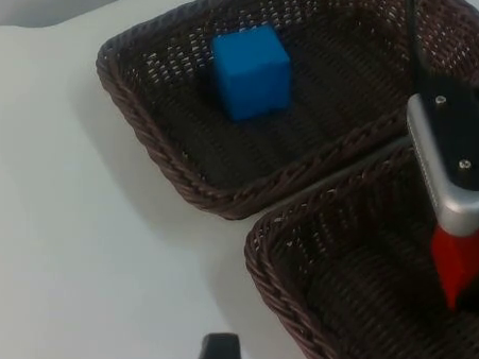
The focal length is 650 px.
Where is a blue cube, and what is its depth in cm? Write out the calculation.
Pixel: (253, 69)
Edge pixels: (243, 31), (263, 112)
Apparent size = sqrt((263 - 243)^2 + (112 - 31)^2) = 83 px
Actual size: about 6.7 cm
Distance from the camera = focal length * actual size / apparent size = 650 * 6.7 / 83 = 52.5 cm
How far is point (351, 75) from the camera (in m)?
0.57
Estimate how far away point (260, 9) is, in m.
0.57
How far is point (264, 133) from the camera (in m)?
0.53
